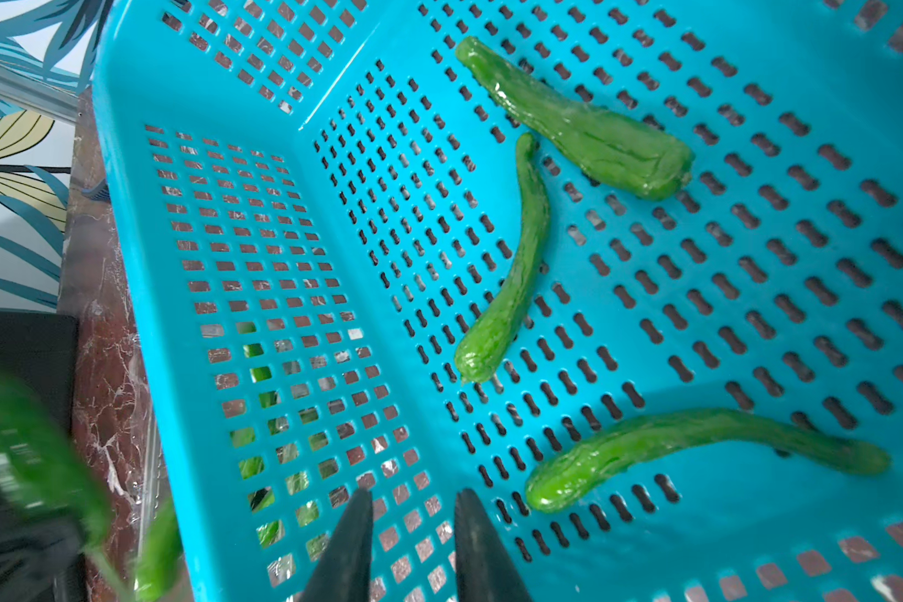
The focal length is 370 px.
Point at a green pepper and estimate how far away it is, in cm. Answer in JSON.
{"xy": [619, 151], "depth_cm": 14.0}
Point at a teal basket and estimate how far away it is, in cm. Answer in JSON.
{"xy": [307, 143], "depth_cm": 25.2}
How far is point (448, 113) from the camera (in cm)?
19.7
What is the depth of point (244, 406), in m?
0.143
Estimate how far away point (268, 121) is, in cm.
24.0
